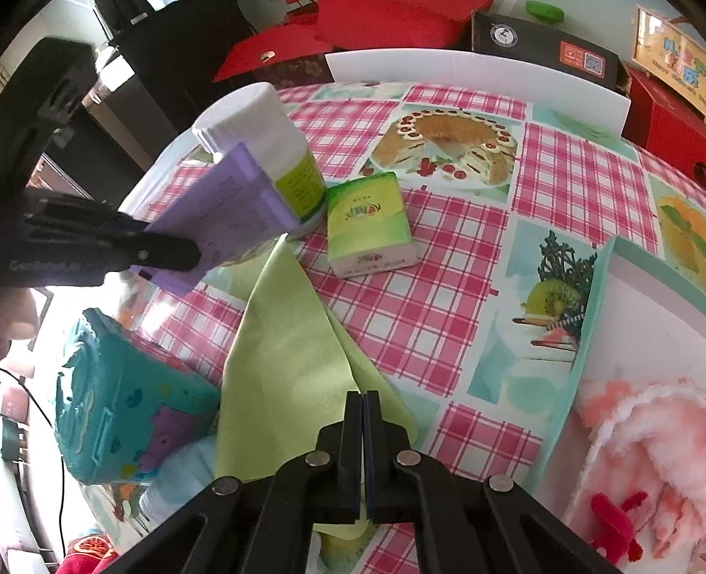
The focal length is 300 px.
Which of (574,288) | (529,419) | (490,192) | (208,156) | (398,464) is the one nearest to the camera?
(398,464)

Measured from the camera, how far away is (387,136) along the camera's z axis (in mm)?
237

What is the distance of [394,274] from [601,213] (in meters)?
0.16

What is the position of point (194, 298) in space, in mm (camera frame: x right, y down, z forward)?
(-123, 6, 206)

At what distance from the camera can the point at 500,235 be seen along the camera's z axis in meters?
0.16

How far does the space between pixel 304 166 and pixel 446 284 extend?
0.11m

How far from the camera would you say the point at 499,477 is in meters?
0.06

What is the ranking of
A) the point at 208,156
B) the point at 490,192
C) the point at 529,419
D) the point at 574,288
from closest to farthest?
the point at 529,419 → the point at 574,288 → the point at 490,192 → the point at 208,156

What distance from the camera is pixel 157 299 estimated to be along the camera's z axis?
0.22 metres

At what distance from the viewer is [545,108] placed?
21.3cm

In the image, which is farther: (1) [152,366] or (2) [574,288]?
(2) [574,288]

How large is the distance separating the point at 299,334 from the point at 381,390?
0.06m

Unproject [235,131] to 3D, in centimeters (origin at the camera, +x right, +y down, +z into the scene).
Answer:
(-5.8, -7.9, 12.6)

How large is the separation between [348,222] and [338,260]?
0.080 ft

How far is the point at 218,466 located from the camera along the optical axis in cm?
12.0

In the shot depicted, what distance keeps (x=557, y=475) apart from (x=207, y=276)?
0.847 feet

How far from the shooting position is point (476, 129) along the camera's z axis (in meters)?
0.21

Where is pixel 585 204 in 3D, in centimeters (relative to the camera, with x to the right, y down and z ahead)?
(16.3, -6.5, 15.8)

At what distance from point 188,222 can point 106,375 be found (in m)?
0.08

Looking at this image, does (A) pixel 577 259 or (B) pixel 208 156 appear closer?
(A) pixel 577 259

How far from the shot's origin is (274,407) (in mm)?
144

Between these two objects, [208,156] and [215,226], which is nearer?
[215,226]

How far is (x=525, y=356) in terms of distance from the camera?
0.13 meters
